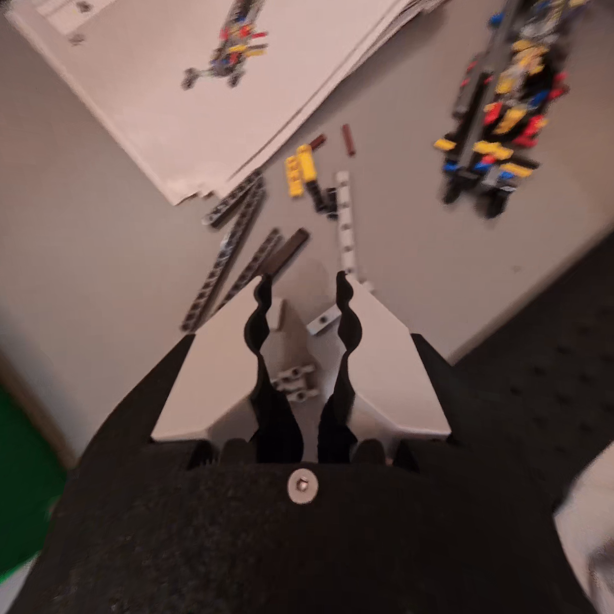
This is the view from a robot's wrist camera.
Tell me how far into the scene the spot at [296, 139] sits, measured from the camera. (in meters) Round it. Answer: Looking through the camera, the spot at [296, 139] is about 0.20 metres away.
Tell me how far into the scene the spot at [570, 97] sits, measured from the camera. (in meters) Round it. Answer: Looking through the camera, the spot at [570, 97] is about 0.21 metres away.
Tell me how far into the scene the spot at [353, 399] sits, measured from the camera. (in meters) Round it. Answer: Looking through the camera, the spot at [353, 399] is about 0.07 metres away.
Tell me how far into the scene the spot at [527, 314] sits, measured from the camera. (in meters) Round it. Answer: Looking through the camera, the spot at [527, 314] is about 0.18 metres away.
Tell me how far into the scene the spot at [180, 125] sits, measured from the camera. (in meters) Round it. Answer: Looking through the camera, the spot at [180, 125] is about 0.19 metres away.
